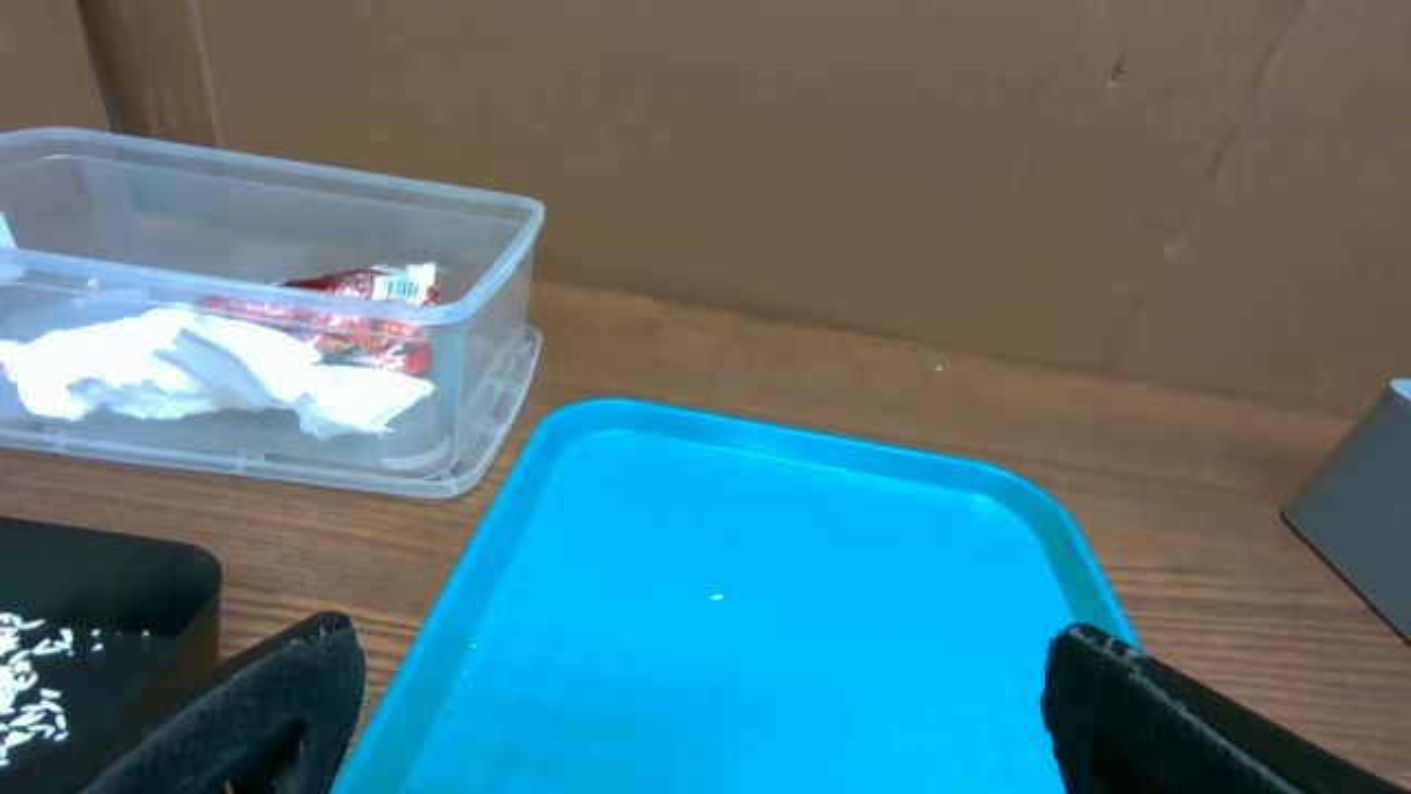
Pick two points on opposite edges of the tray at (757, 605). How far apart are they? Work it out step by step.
Real span ≈ 31.0 cm
Edges: (442, 596), (1112, 596)
Apparent span = 1112 − 442 = 670 px
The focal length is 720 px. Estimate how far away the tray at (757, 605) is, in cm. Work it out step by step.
Depth = focal length × real span ÷ apparent span = 720 × 31.0 ÷ 670 = 33.3 cm
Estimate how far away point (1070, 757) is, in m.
0.090
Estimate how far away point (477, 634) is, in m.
0.289
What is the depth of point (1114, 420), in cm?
54.6
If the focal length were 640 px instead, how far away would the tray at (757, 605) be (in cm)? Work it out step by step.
Depth = focal length × real span ÷ apparent span = 640 × 31.0 ÷ 670 = 29.6 cm
